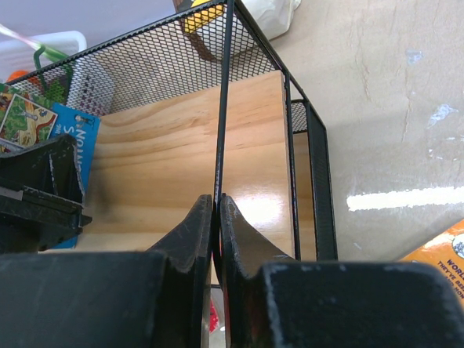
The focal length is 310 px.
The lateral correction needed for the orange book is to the right.
